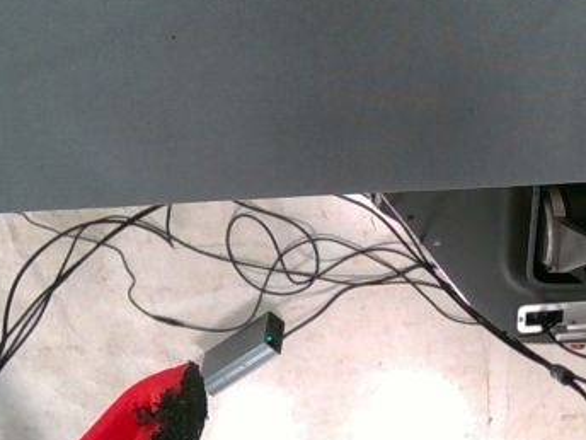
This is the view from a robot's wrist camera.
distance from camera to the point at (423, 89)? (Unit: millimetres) 218 mm
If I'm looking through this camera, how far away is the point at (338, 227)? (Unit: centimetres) 133.9 cm
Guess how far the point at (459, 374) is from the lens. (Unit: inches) 61.1 in
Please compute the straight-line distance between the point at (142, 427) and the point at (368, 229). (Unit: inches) 49.9 in
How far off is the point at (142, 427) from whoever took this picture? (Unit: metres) 0.081 m
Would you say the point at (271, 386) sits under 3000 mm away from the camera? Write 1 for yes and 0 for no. 1
